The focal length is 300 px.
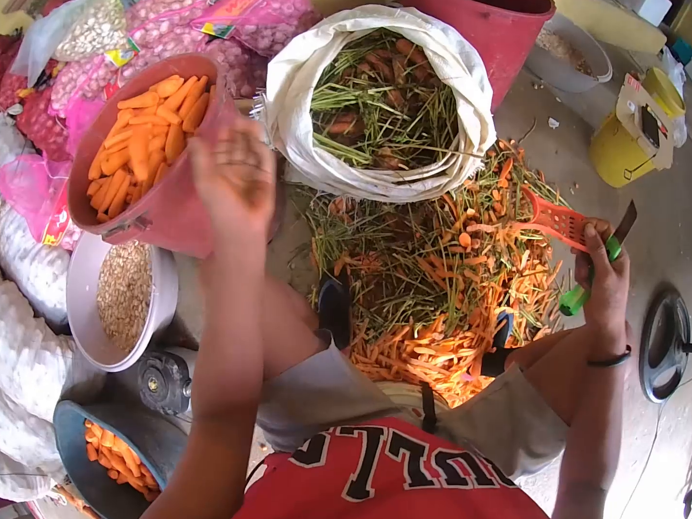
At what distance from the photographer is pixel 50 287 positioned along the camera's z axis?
768mm

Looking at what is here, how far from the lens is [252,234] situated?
31.3 centimetres

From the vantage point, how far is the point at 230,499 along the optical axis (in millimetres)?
191

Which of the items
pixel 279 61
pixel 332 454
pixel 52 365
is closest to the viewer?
pixel 332 454

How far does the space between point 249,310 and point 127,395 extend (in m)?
1.062

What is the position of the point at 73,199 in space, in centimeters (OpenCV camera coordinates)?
(-67.0, -16.8, 49.8)

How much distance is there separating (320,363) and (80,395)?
3.241 feet

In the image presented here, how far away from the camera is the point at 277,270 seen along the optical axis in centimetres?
94.1

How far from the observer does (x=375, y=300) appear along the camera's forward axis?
0.758 metres

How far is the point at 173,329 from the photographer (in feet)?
3.052

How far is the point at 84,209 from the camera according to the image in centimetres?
51.7

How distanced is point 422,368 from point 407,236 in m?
0.314

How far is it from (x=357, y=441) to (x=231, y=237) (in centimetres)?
26.0

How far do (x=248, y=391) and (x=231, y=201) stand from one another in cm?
21.2

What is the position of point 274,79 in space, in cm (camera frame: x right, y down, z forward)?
(-15.3, -40.4, 56.6)

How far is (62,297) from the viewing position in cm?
80.8

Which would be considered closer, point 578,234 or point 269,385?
point 578,234

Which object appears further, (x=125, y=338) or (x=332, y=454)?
(x=125, y=338)

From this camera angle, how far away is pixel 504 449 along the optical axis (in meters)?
0.311

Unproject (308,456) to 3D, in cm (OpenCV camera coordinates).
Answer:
(-3.4, 18.6, 23.7)

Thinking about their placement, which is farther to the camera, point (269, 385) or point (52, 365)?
point (52, 365)

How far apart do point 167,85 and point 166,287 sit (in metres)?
0.625

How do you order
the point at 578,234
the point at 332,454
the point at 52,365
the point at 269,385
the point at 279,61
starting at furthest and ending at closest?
the point at 52,365, the point at 279,61, the point at 269,385, the point at 578,234, the point at 332,454
